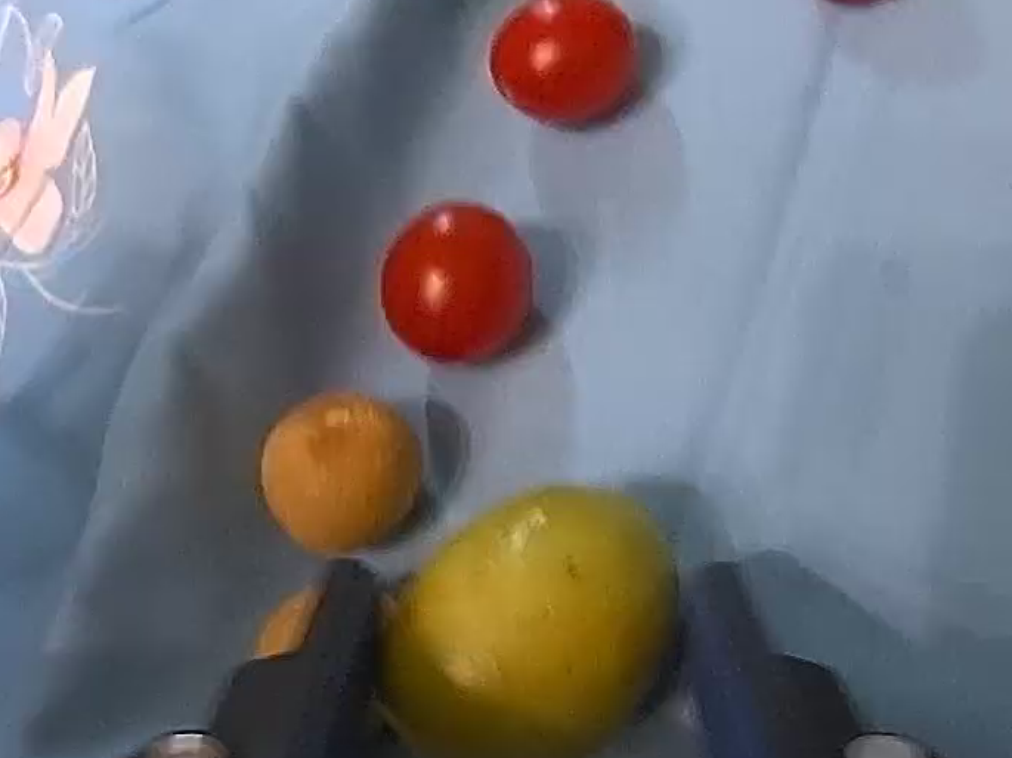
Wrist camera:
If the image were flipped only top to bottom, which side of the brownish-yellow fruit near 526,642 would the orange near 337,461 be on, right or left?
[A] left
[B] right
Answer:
[A]
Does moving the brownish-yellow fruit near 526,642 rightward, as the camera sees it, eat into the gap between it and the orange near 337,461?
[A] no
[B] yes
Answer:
[A]
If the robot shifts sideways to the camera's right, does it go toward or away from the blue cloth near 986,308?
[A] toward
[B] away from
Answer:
[A]
